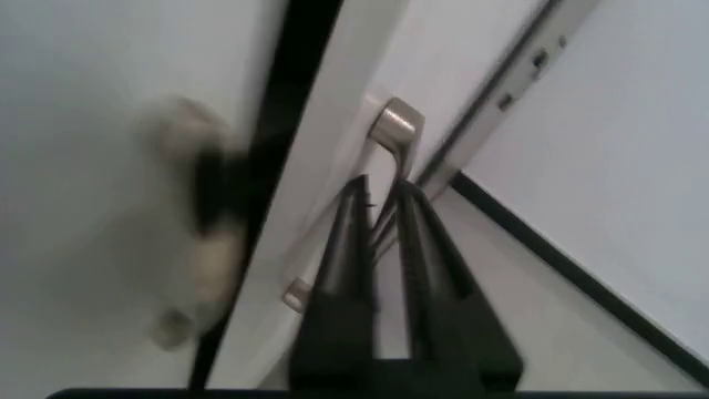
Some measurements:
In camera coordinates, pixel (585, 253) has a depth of 76.7 cm.
